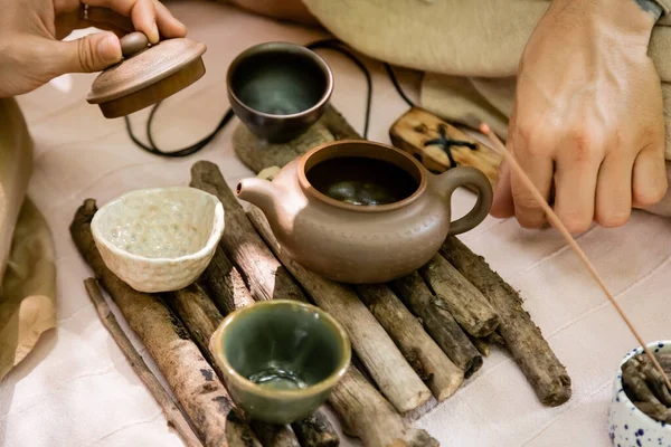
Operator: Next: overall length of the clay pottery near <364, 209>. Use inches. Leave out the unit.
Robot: 5.4
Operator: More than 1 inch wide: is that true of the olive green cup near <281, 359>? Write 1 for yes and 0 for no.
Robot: 1
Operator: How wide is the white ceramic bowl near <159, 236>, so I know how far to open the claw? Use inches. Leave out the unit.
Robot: 2.9
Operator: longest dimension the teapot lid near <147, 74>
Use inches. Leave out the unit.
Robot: 2.9
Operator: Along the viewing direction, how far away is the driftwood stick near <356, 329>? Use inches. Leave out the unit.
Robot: 26.2
